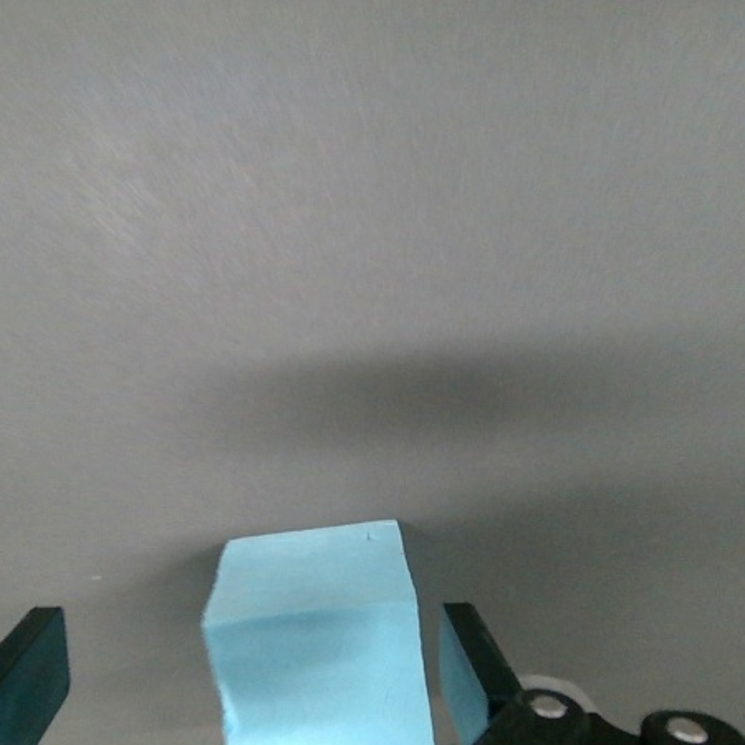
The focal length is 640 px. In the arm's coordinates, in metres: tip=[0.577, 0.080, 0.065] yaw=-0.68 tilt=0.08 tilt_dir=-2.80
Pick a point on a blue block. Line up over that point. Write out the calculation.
Blue block: at (318, 663)
Going straight down, the gripper lands at: (259, 631)
Error right in the picture ≈ 0.016 m
Error up in the picture ≈ -0.009 m
Picture right, in the arm's axes = (cos(yaw), sin(yaw)) = (cos(-0.68), sin(-0.68)) = (0.778, -0.629)
Picture up, in the arm's axes = (-sin(yaw), cos(yaw)) = (0.629, 0.778)
Move = error right × picture right + error up × picture up = 0.016 × (0.778, -0.629) + (-0.009) × (0.629, 0.778) = (0.007, -0.017) m
Goal = tip + move = (0.577, 0.080) + (0.007, -0.017) = (0.584, 0.063) m
Distance to move = √(0.007² + (-0.017)²) = 0.018 m
Lined up already (within 0.02 m)? 0.018 < 0.02, so yes
